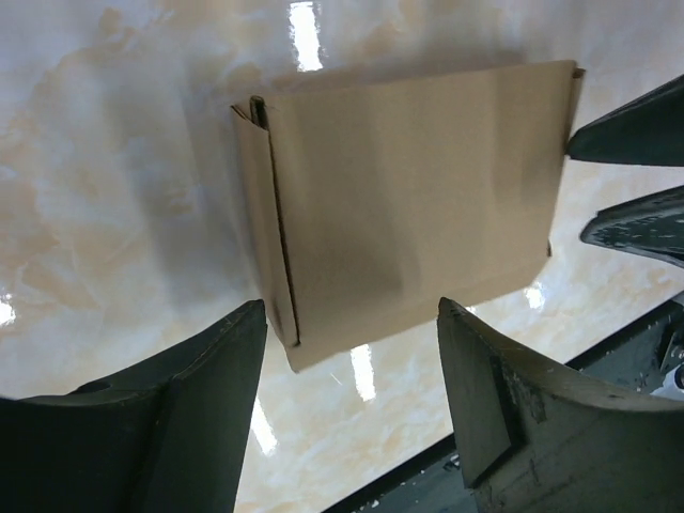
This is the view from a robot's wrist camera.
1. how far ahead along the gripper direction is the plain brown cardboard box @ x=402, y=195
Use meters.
Around 0.026 m to go.
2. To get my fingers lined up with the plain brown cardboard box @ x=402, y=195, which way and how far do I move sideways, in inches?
I'd say 0.7 in to the right.
